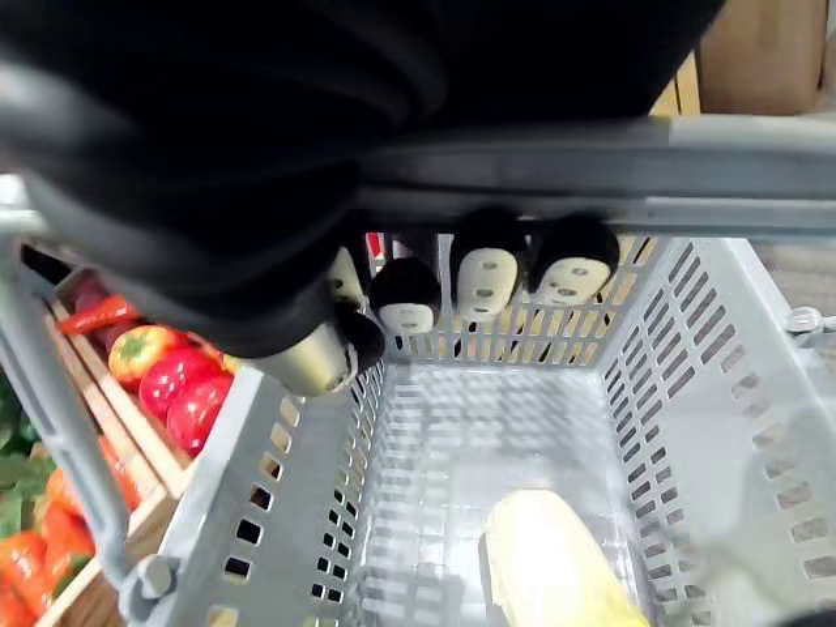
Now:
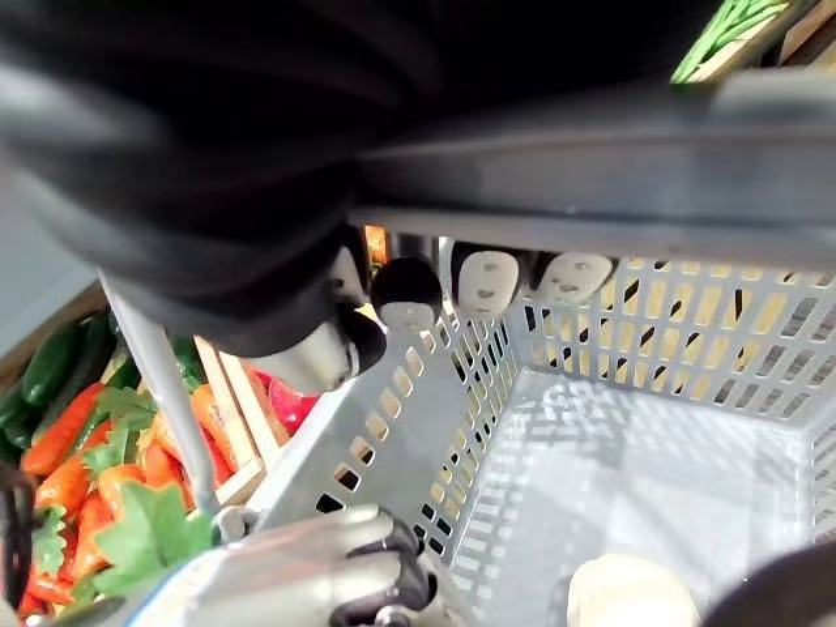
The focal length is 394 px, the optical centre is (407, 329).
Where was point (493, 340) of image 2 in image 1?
hidden
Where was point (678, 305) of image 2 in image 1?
hidden
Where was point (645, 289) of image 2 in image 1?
hidden
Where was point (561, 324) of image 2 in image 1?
hidden
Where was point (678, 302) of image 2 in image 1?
hidden
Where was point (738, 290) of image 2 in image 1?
hidden
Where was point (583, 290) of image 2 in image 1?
on the gripper
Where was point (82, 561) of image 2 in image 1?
out of view
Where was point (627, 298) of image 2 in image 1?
hidden
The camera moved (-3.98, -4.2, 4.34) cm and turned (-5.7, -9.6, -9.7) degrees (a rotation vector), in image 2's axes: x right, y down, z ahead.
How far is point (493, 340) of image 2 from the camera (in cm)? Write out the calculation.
Match in image 1: hidden, so can't triangulate
Depth ~ 31.1 cm
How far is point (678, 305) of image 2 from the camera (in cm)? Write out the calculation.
Match in image 1: hidden, so can't triangulate
Depth ~ 25.6 cm
